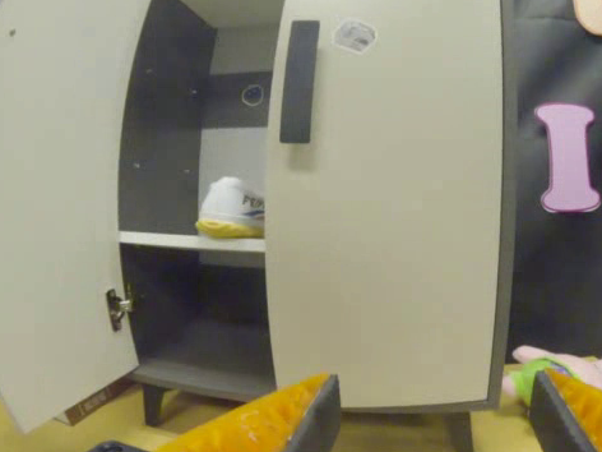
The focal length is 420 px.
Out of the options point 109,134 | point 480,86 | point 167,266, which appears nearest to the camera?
point 480,86

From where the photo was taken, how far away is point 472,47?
0.369 metres

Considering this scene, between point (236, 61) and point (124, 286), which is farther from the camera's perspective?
point (236, 61)

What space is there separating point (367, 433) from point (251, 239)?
13.73 inches

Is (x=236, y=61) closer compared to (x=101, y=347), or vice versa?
(x=101, y=347)

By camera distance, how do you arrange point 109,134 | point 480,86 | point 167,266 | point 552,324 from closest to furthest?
point 480,86 < point 109,134 < point 167,266 < point 552,324

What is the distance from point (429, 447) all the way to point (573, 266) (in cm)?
62.0

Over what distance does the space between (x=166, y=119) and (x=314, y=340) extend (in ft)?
1.478

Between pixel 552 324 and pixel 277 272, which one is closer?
pixel 277 272

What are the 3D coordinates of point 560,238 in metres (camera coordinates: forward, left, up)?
(0.790, -0.583, -0.034)

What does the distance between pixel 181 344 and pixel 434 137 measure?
1.617ft

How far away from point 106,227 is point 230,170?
0.319 meters

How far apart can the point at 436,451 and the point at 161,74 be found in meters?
0.735

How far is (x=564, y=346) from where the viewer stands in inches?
32.13

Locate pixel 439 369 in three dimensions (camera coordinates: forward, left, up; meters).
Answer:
(0.410, -0.145, -0.183)

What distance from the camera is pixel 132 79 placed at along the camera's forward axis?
0.508m

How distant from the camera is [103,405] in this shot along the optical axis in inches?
22.35

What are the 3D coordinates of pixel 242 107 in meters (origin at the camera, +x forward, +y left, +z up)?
(0.740, 0.120, 0.246)

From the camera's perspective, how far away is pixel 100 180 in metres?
0.469

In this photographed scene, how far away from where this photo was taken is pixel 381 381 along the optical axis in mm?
423

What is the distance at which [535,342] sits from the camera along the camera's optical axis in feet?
2.734

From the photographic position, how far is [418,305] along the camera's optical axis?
16.13 inches

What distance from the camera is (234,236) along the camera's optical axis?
1.548ft
